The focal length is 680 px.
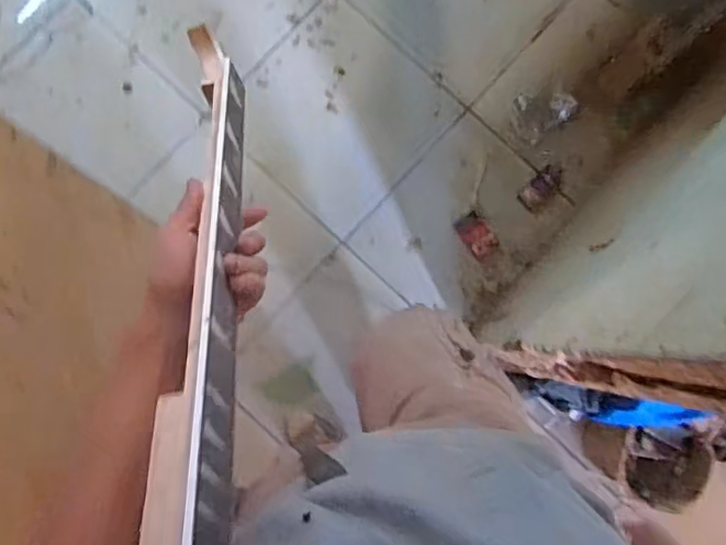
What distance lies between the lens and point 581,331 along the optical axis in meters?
0.790

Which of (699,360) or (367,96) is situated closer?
(699,360)

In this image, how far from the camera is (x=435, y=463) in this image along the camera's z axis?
48.2 cm

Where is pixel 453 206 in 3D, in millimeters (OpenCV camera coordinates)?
(189, -139, 1441)

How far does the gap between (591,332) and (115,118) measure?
3.625 feet

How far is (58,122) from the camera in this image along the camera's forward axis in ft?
4.714

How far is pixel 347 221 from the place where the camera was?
4.778 ft

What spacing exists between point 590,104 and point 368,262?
1.862 feet

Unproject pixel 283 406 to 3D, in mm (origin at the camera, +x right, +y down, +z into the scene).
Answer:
(-159, 269, 1359)

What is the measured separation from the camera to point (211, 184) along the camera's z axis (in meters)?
0.570

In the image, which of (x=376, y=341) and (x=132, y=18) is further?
(x=132, y=18)

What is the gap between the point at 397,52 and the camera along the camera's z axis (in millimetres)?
1483

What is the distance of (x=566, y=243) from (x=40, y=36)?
1.200 meters

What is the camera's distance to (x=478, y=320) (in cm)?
140.3

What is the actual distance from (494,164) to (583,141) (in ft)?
0.633

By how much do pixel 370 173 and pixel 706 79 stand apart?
0.692 meters

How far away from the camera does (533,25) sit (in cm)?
149.1

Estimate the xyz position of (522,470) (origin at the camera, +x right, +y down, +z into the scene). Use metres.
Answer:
(0.109, 0.136, 0.463)

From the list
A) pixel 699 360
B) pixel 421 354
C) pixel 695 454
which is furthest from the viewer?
pixel 695 454

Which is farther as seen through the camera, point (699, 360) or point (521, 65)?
point (521, 65)

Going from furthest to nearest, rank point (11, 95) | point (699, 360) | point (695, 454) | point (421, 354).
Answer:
point (11, 95) > point (695, 454) > point (421, 354) > point (699, 360)

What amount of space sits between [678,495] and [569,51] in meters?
0.931

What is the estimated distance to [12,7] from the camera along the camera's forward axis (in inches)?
57.51
